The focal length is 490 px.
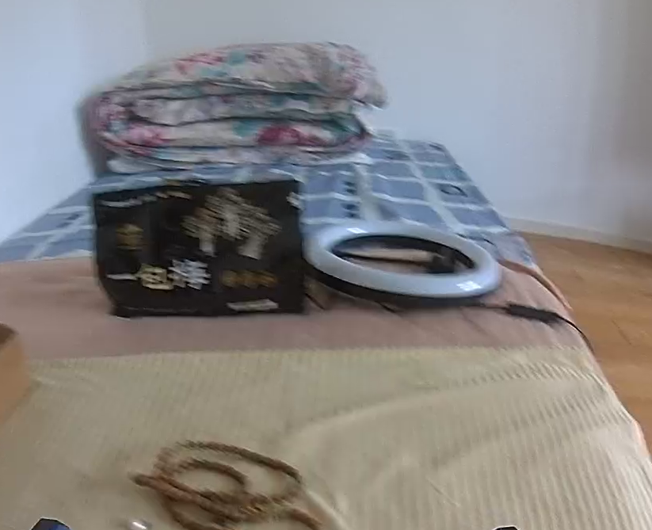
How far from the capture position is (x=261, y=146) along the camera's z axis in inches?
48.28

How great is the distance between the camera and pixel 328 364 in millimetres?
438

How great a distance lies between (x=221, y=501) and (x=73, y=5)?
131.9 cm

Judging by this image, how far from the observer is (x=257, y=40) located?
1543 mm

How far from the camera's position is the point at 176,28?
152.0 cm

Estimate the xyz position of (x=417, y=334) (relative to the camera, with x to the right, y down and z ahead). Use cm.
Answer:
(9.5, 7.0, 49.9)

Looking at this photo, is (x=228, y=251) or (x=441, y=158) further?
(x=441, y=158)

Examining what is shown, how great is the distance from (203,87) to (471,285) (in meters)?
0.893

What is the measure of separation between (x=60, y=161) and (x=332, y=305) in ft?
3.010

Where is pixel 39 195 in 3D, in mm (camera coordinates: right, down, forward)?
(-657, -198, 1004)

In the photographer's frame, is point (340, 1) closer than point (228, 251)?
No

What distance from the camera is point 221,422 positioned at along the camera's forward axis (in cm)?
36.6

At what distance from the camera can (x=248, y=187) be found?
48.9 centimetres

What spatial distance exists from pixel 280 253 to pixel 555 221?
156.2 centimetres

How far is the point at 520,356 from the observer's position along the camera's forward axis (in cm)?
45.6

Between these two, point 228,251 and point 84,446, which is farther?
point 228,251

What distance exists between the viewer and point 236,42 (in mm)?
1545

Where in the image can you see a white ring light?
(404, 256)
